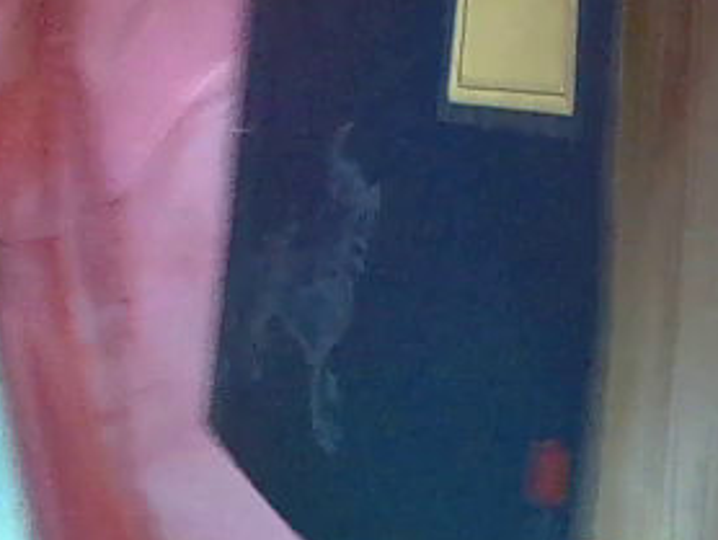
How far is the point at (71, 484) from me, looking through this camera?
239 millimeters

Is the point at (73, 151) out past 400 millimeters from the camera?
nope

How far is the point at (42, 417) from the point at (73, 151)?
68 millimeters

